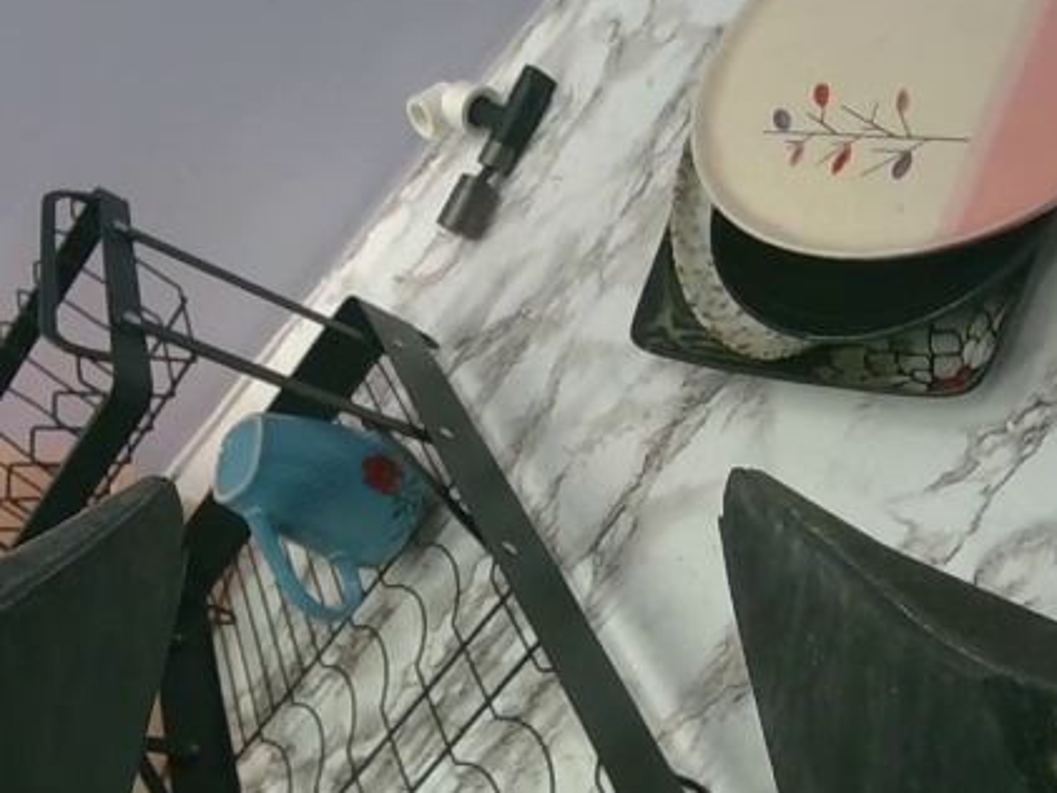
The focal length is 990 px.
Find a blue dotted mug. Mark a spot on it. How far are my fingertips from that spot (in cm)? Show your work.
Where the fingertips would meet: at (448, 499), depth: about 14.9 cm
Blue dotted mug: at (327, 488), depth: about 55.7 cm
Ahead = object depth - fingertip depth = 55.7 - 14.9 = 40.8 cm
Right of the fingertips: about -8.5 cm
Down from the fingertips: about 4.8 cm
Straight-line distance = sqrt(ahead^2 + right^2 + down^2) = sqrt(40.8^2 + (-8.5)^2 + 4.8^2) = 42.0 cm
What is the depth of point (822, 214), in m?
0.40
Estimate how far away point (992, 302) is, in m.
0.37
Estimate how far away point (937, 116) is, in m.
0.39
